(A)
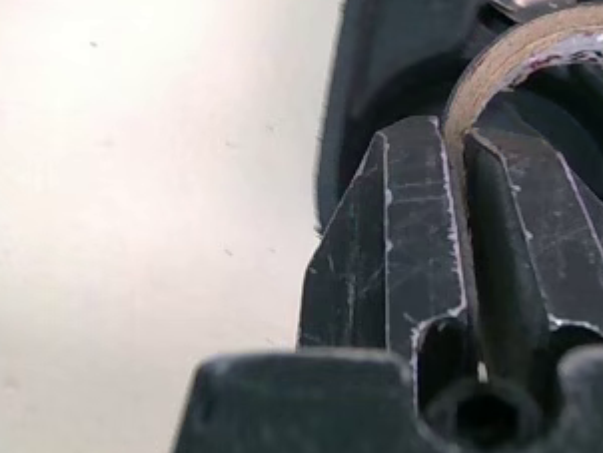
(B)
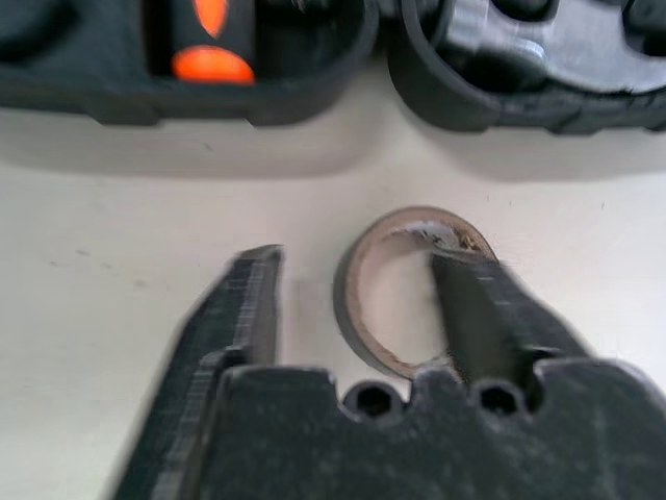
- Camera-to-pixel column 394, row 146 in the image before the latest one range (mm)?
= 86
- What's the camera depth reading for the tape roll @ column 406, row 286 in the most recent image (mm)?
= 120
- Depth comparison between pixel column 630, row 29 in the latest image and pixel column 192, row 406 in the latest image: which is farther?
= pixel column 630, row 29 in the latest image
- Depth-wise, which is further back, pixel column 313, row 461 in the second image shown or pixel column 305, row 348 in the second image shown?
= pixel column 305, row 348 in the second image shown
